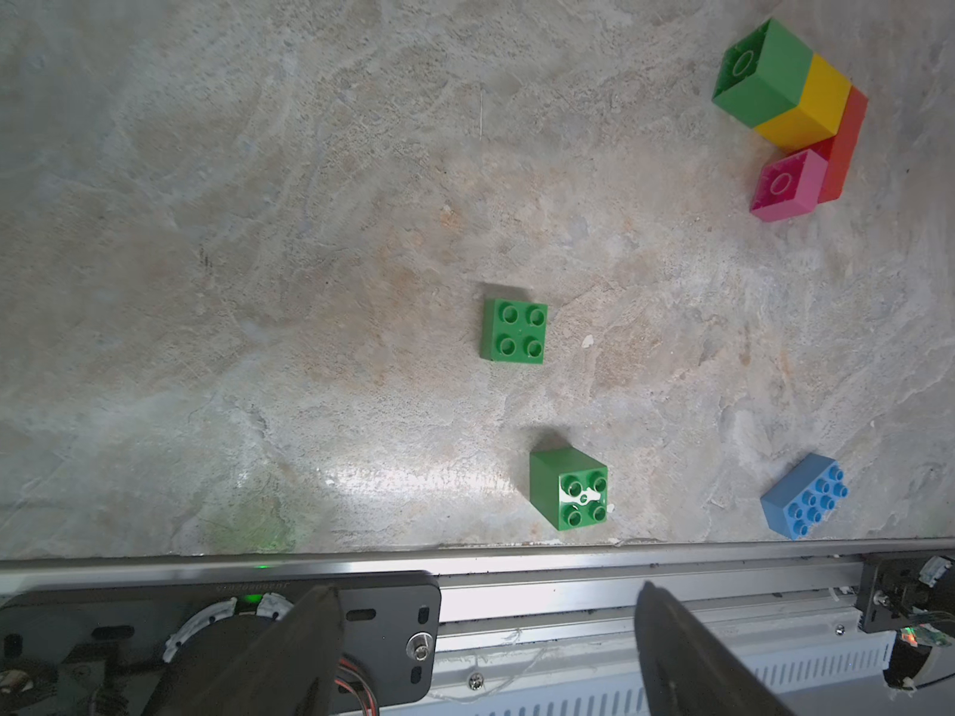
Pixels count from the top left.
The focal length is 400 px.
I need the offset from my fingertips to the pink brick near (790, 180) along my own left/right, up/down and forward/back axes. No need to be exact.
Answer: right: 197 mm, up: 77 mm, forward: 224 mm
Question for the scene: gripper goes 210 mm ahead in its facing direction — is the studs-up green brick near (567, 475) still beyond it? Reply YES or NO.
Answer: NO
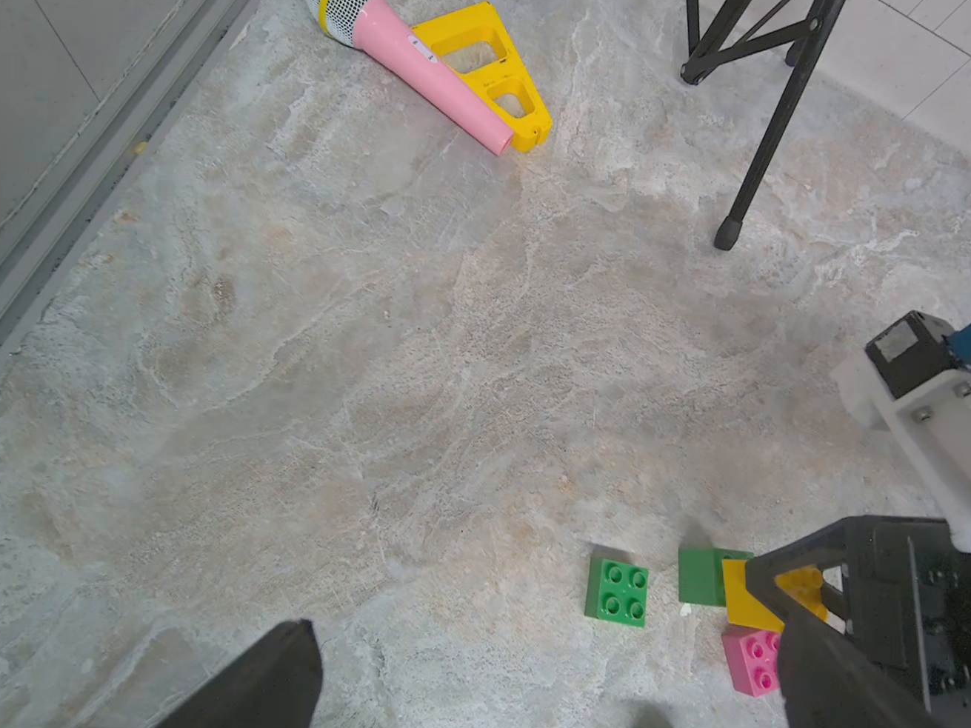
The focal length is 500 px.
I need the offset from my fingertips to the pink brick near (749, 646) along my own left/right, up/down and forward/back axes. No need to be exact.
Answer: right: 126 mm, down: 202 mm, forward: 137 mm
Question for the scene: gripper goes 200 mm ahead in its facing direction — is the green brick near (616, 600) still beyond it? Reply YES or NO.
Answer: NO
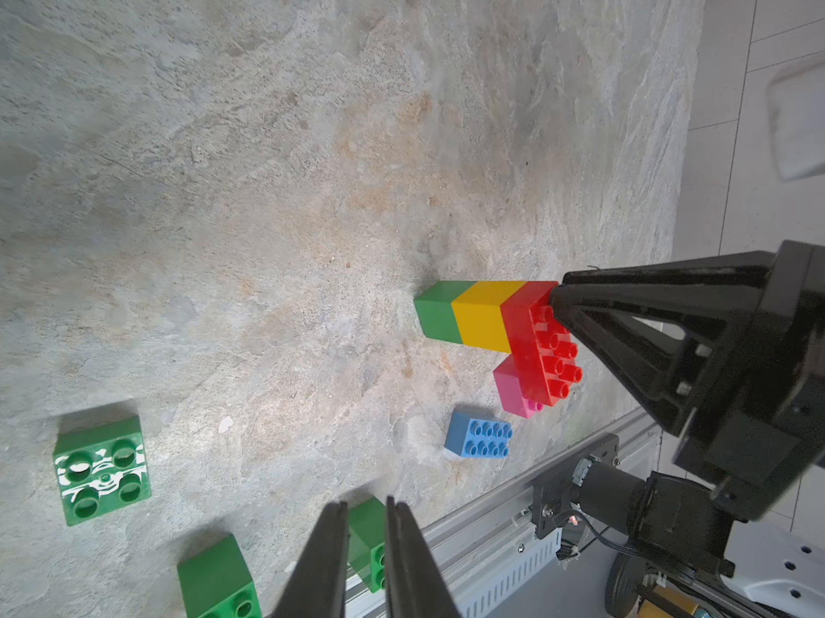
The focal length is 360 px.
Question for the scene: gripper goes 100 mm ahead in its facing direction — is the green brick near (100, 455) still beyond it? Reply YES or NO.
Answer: NO
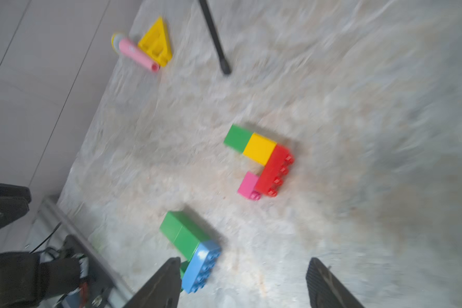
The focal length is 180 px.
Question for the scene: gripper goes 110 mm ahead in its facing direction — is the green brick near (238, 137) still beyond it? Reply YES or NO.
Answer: YES
